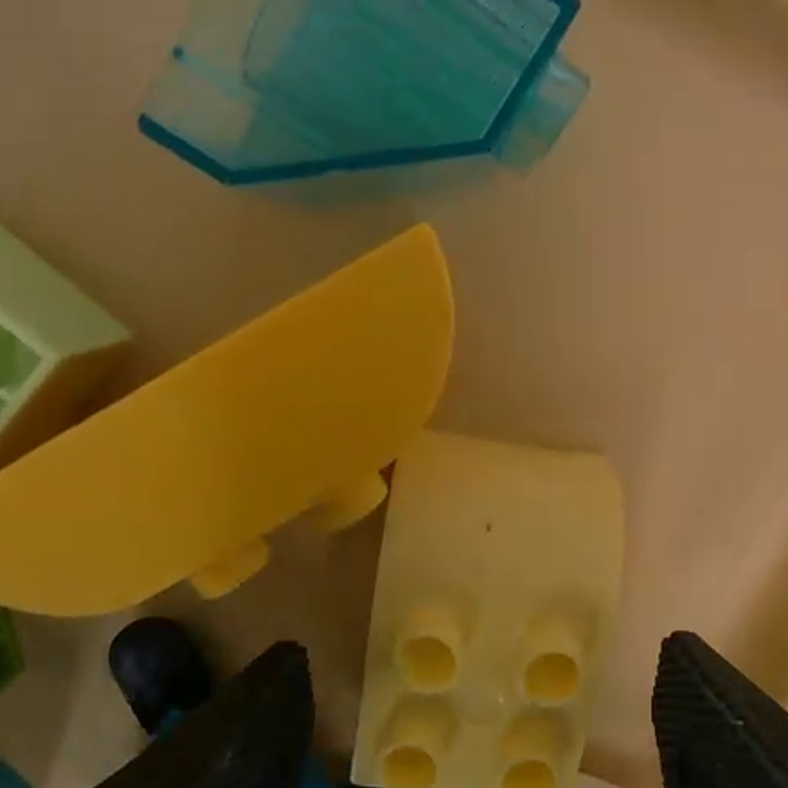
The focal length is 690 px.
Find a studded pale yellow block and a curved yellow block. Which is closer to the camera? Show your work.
Studded pale yellow block: at (501, 527), depth ≈ 9.4 cm
Curved yellow block: at (242, 421), depth ≈ 7.2 cm
Compare the depths: 7.2 < 9.4
Closer: curved yellow block
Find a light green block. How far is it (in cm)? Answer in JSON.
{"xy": [56, 305], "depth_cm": 8.6}
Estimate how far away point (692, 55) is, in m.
0.091
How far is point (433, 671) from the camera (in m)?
0.090
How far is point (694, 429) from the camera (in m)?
0.105
